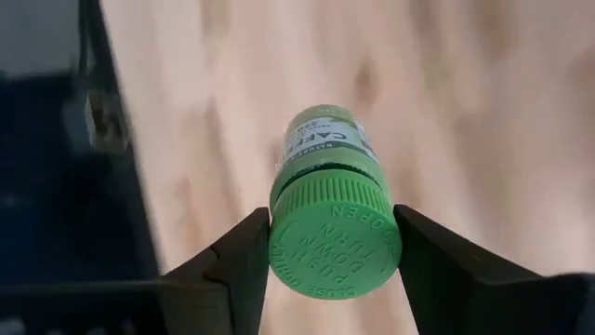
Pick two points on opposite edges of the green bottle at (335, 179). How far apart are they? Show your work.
Real size ≈ 7.8 cm
Opposite edges: (335, 106), (335, 299)
Size in the image = 299 - 106 = 193 px
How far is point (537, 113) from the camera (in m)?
0.290
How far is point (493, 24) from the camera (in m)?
0.293
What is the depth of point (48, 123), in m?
0.322
